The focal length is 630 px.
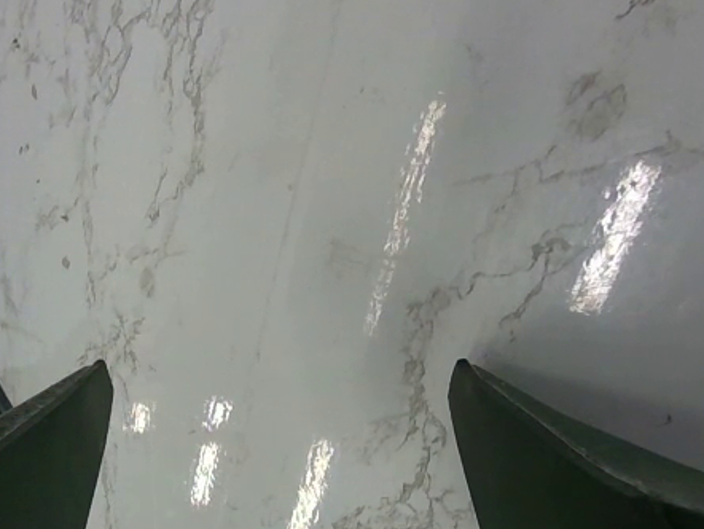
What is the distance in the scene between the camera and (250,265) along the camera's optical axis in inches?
8.37

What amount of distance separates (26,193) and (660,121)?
354 mm

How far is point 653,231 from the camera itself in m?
0.125

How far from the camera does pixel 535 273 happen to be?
5.58 inches

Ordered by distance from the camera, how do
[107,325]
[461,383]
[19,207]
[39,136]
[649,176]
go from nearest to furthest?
1. [649,176]
2. [461,383]
3. [107,325]
4. [39,136]
5. [19,207]

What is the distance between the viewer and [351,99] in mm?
178

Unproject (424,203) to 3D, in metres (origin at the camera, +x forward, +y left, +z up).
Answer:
(0.162, -0.018, 0.015)

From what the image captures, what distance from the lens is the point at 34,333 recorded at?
369 millimetres

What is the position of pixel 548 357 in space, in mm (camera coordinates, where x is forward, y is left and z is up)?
(140, -43, -21)

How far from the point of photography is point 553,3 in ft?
0.450

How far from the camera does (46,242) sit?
345 mm

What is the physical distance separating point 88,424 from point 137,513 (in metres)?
0.183

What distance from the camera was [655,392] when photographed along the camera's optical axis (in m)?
0.125

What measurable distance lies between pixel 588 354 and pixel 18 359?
0.380 meters

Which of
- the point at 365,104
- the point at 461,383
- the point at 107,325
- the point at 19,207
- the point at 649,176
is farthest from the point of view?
the point at 19,207

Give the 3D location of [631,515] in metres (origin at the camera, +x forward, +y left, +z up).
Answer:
(0.076, -0.033, -0.030)

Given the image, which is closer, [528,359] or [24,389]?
[528,359]

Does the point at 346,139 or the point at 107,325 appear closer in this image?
the point at 346,139

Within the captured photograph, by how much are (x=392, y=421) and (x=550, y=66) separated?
3.79 inches

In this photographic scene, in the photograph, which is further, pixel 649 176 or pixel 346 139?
pixel 346 139

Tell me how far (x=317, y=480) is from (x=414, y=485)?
0.130 ft

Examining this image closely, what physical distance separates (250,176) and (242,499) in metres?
0.117

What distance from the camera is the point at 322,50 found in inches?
7.26
